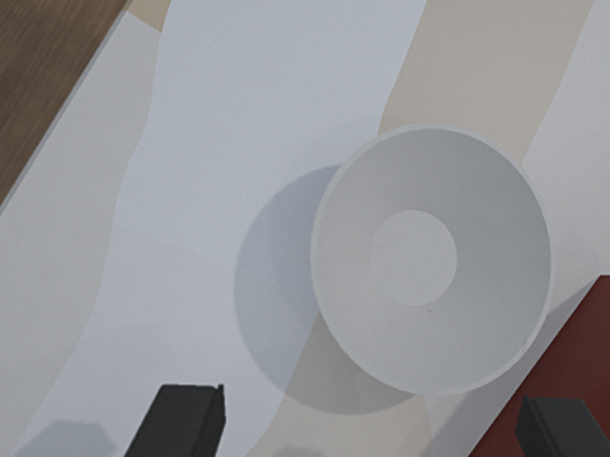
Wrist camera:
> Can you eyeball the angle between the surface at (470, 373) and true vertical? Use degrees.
45
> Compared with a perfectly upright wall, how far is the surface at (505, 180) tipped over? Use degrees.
46
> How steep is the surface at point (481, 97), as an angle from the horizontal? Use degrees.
0
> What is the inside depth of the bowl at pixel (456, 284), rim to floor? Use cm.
2.0
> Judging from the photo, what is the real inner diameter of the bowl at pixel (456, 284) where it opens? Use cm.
7.7
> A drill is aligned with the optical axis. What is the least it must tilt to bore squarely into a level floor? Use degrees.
13
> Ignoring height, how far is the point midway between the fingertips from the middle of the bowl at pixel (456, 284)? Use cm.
4.6
